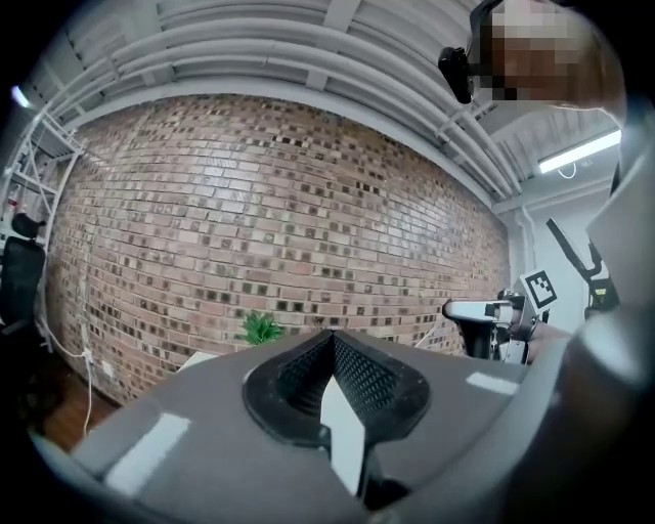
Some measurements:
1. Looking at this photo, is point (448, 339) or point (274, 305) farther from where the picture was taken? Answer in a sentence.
From the camera's viewpoint, the farther of point (448, 339) and point (274, 305) is point (448, 339).
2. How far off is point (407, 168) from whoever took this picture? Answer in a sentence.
The camera depth at point (407, 168) is 1032 millimeters.
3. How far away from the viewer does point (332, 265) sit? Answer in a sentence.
In camera coordinates, point (332, 265) has a depth of 771 millimeters.
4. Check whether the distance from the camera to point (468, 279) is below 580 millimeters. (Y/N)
N
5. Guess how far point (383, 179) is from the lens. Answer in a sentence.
From the lens, point (383, 179) is about 936 millimeters away.
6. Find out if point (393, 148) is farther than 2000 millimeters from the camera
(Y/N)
N
